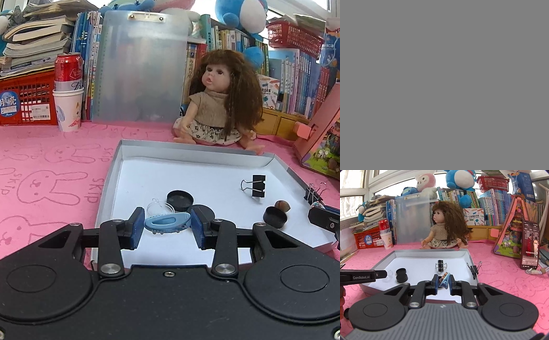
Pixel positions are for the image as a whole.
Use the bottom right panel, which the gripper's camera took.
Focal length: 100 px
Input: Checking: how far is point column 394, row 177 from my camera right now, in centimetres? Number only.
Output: 57.8
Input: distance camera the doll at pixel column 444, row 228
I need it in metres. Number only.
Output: 0.445
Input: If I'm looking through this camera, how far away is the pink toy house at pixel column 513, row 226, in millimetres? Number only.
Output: 294
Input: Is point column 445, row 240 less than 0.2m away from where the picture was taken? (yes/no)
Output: no
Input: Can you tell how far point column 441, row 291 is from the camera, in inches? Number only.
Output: 8.3
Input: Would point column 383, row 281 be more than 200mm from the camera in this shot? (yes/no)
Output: yes
